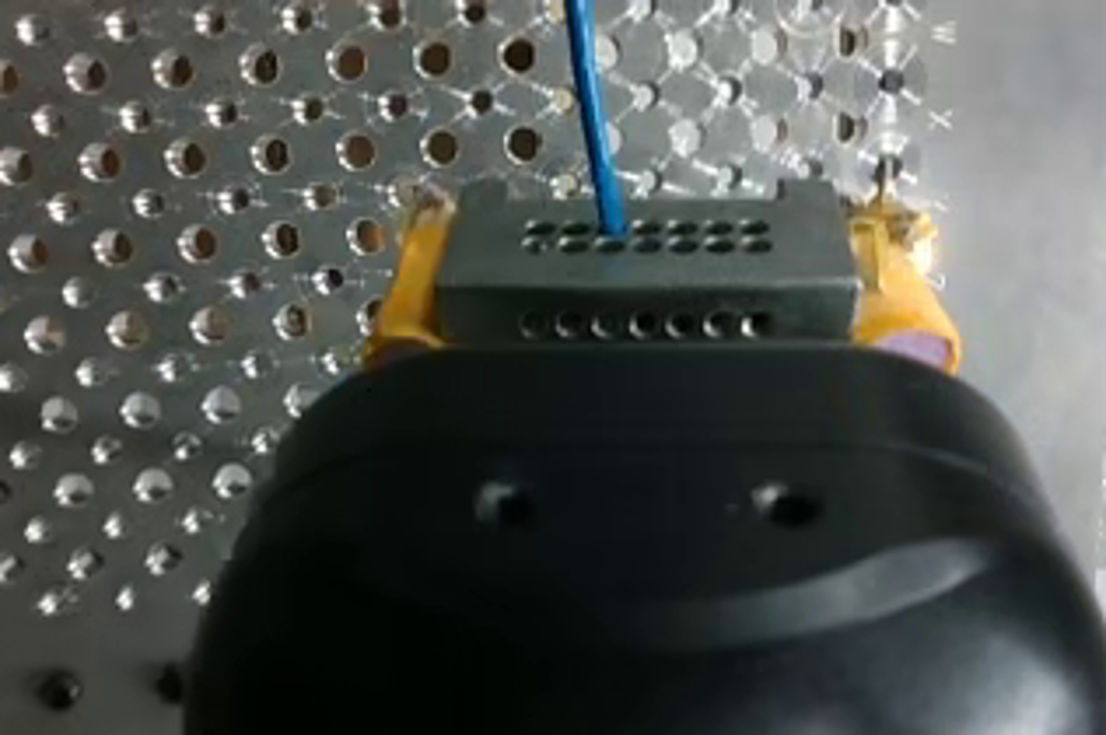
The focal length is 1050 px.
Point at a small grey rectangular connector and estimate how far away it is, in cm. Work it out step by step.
Location: (736, 267)
Endpoints: (446, 262), (852, 262)
Apparent span = 852 - 446 = 406 px
Physical span ≈ 4.7 cm
Depth = focal length × physical span / apparent span = 1050 × 4.7 / 406 = 12.2 cm
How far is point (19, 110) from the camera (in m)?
0.247
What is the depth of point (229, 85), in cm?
24.9
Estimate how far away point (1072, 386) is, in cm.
28.2
